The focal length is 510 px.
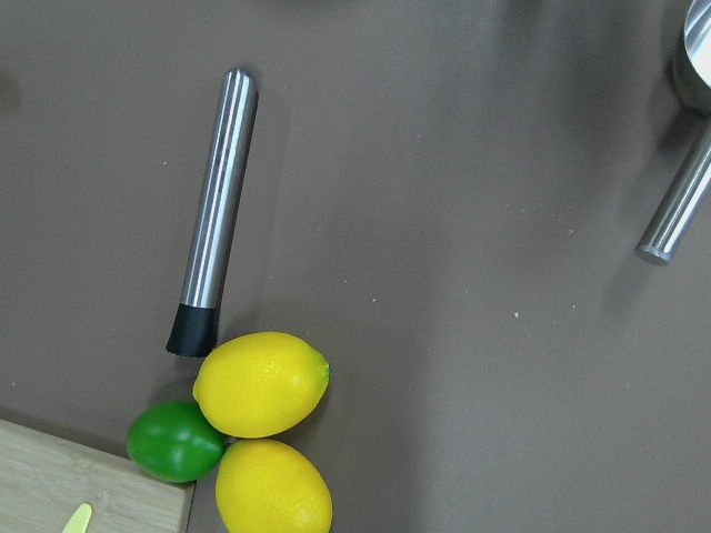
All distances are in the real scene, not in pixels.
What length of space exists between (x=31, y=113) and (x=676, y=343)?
19.82 inches

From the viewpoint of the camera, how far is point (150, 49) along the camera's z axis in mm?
393

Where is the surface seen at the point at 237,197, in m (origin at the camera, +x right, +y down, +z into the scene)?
(-0.087, -0.049, 0.374)

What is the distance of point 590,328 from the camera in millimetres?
339

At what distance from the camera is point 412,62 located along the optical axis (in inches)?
14.13

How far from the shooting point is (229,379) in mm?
325

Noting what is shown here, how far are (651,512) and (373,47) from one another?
36.4 centimetres

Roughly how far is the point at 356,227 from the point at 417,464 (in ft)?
0.564

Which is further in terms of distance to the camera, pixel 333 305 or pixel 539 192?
pixel 333 305

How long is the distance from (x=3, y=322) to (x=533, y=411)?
1.359ft

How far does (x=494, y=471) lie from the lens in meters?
0.349

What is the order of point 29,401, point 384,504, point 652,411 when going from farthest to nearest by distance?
point 29,401, point 384,504, point 652,411

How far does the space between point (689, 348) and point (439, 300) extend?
0.528 ft

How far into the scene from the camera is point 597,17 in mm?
338

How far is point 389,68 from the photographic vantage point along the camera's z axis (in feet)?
1.186

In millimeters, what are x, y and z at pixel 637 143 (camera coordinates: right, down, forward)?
(182, -79, 334)

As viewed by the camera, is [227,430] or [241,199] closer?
[227,430]

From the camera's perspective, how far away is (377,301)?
1.191 feet

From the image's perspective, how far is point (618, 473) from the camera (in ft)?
1.101

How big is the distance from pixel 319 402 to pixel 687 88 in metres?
0.310

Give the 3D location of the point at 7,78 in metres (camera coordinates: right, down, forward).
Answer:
(-0.284, -0.152, 0.415)

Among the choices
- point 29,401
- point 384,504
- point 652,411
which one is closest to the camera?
point 652,411

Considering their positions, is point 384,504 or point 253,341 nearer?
point 253,341
